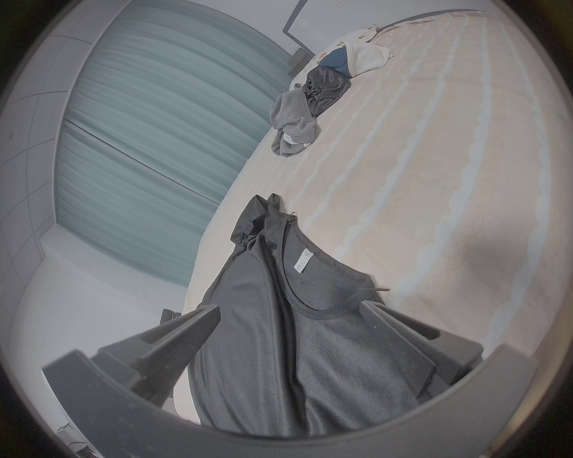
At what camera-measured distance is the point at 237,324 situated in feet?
0.85

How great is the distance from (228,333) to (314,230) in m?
0.27

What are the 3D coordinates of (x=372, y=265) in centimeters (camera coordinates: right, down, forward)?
(8.1, 3.4, 13.1)

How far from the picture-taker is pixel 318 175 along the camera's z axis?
0.867 ft

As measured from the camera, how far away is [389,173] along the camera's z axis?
15.2 cm

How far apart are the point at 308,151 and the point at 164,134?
1.58 metres

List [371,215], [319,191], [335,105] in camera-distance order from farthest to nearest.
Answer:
[335,105]
[319,191]
[371,215]

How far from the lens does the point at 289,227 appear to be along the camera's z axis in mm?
261

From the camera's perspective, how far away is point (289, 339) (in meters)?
0.15

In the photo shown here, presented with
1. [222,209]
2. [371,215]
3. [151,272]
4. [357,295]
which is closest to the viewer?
[357,295]

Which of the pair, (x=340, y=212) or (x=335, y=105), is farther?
(x=335, y=105)

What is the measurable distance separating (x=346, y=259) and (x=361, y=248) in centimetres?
2.0

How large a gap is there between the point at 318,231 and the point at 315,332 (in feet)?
0.41

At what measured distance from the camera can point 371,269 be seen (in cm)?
13.0

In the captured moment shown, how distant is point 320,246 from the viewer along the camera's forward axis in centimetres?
19.3

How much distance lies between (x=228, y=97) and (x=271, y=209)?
148.5 cm

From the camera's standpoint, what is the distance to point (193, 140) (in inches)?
47.18

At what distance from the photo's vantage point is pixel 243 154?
55.39 inches

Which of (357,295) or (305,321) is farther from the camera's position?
(305,321)

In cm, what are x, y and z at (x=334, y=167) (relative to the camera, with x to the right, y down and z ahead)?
(8.0, -10.1, 23.7)

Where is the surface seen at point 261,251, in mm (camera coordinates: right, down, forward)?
(-45, 40, 274)

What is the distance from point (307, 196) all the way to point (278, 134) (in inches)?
12.77

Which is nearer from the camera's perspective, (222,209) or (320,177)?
(320,177)
